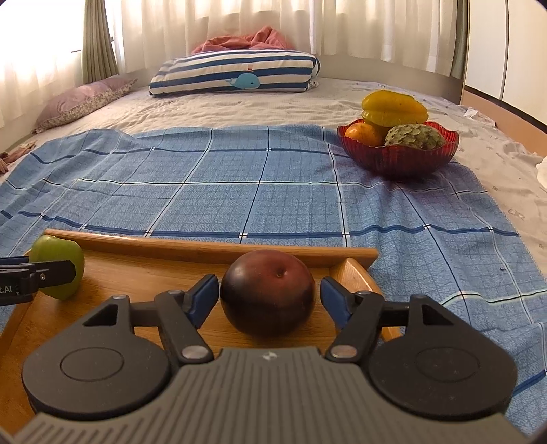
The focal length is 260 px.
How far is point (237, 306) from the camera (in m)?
0.132
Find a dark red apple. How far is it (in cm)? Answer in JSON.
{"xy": [267, 294], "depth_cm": 13.1}
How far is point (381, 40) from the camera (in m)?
1.094
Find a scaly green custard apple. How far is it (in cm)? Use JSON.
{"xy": [414, 136], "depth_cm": 31.3}
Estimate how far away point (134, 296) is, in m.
0.187
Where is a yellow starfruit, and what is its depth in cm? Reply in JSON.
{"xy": [392, 108], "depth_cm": 35.7}
